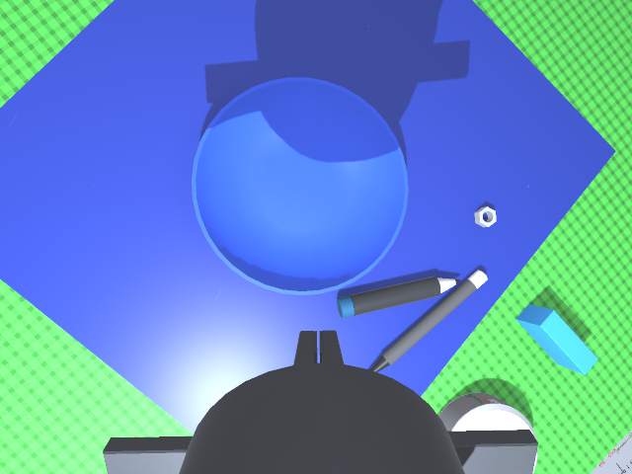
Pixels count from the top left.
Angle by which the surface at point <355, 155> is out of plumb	58°
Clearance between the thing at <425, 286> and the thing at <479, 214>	5 cm
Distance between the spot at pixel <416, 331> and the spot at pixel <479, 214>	12 cm
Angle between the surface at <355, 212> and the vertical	63°
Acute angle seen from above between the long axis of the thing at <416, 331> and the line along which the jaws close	37°
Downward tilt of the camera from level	81°
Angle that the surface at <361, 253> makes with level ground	50°
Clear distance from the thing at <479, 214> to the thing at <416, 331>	4 cm
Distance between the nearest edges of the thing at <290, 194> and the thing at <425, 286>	2 cm
